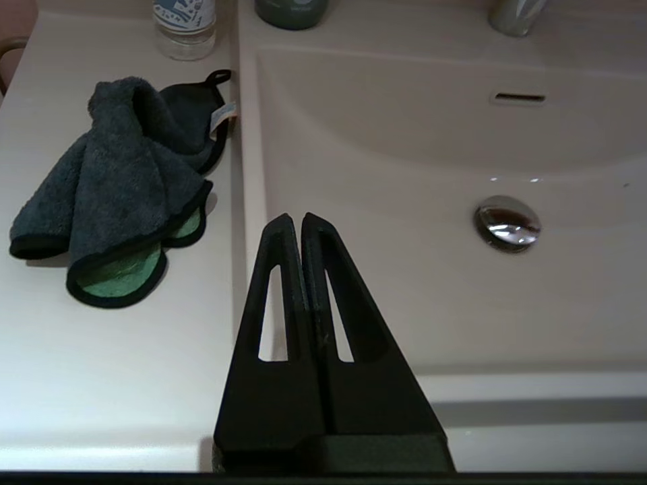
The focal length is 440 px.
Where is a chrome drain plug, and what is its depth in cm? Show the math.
Pixel: (508, 226)
Endpoints: (479, 206), (534, 242)
Apparent span = √((534 - 479)² + (242 - 206)²) = 66 px
Actual span ≈ 6.4 cm
Depth = focal length × actual span / apparent span = 440 × 6.4 / 66 = 42.7 cm
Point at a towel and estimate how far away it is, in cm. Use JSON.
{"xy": [112, 209], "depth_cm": 31.4}
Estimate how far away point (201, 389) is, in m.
0.300
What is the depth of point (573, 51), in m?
0.473
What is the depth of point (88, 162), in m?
0.306
